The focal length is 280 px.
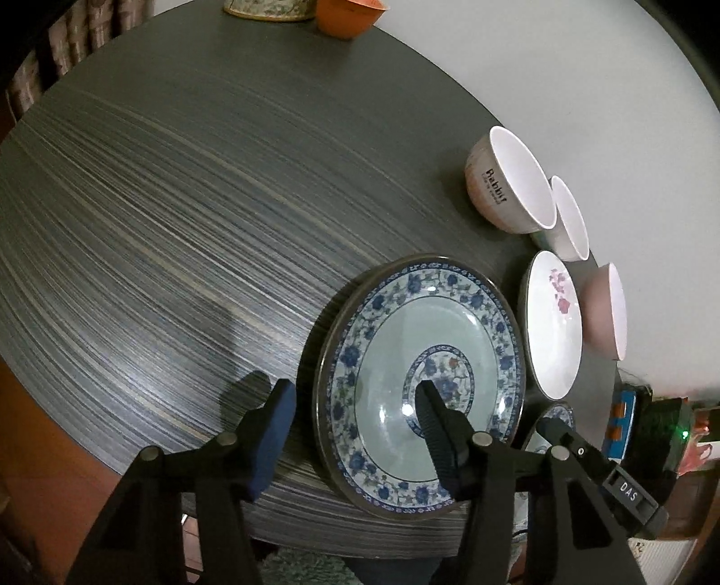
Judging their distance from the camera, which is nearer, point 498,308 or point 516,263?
point 498,308

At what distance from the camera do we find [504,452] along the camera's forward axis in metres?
0.066

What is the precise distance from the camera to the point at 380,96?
0.827ft

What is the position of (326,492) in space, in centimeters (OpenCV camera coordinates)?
(-2.1, 13.1, 16.5)

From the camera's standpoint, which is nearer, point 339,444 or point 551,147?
point 339,444

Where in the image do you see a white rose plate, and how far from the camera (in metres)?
(551,329), 0.311 metres

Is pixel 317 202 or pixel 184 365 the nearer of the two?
pixel 184 365

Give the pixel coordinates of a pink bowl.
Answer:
(608, 311)

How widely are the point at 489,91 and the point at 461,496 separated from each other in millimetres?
510

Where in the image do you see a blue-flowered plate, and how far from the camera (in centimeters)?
(419, 360), 20.2 centimeters

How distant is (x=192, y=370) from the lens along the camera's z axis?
143 millimetres

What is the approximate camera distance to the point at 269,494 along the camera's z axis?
14.8 centimetres

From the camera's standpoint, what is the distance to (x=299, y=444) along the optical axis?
0.164 metres

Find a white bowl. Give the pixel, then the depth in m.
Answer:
(569, 221), 0.311 m

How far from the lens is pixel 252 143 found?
17.9 cm

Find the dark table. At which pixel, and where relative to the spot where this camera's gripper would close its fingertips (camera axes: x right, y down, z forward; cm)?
[180, 225], offset (-11.5, -8.8, 2.0)

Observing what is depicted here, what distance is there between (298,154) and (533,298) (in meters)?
0.307

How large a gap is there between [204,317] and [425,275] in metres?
0.153

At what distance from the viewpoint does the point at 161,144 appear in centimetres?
14.6

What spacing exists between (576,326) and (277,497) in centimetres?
40.2

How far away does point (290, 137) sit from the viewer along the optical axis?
195mm

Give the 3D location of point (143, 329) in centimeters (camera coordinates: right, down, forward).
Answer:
(-12.9, 1.4, 13.2)
